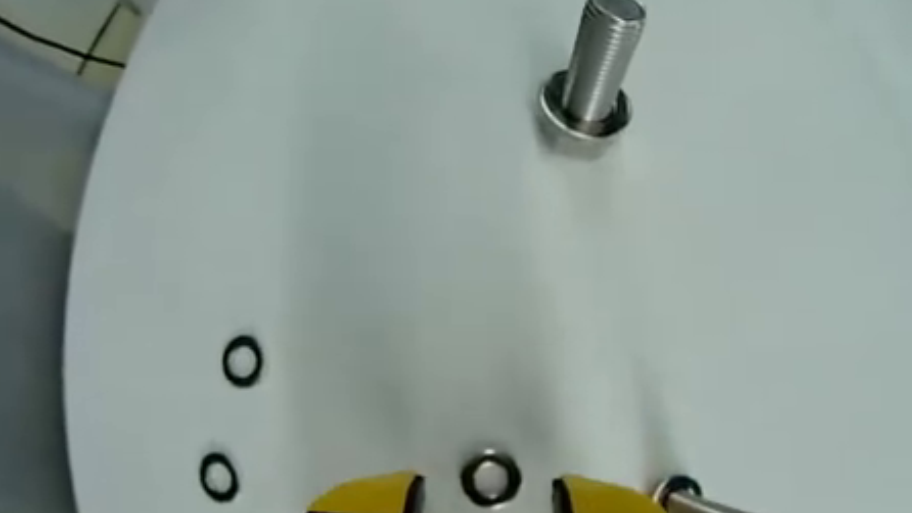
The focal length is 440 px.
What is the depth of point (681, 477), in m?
0.12
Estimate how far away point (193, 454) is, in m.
0.13
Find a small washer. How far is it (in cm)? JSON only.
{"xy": [491, 477], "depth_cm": 12.9}
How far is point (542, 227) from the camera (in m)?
0.15
